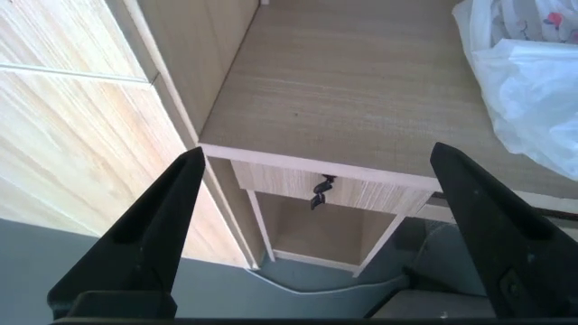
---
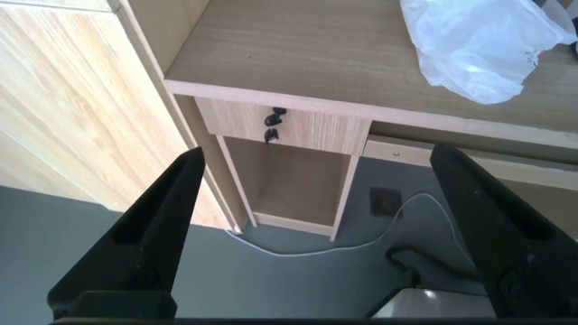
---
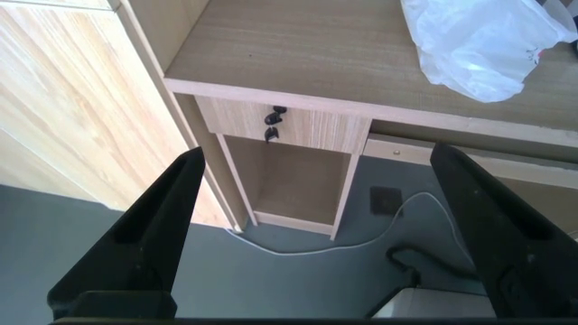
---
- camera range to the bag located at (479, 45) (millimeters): 370
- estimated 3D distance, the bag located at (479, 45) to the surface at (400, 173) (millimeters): 868
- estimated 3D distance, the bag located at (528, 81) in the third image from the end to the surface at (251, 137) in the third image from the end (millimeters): 331
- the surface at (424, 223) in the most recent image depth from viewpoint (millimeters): 1091
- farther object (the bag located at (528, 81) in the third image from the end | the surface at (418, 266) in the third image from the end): surface at (418, 266) in the third image from the end
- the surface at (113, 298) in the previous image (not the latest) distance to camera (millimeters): 65
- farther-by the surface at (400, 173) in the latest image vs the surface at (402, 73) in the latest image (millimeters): 741
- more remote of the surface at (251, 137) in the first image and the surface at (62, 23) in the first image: surface at (251, 137) in the first image
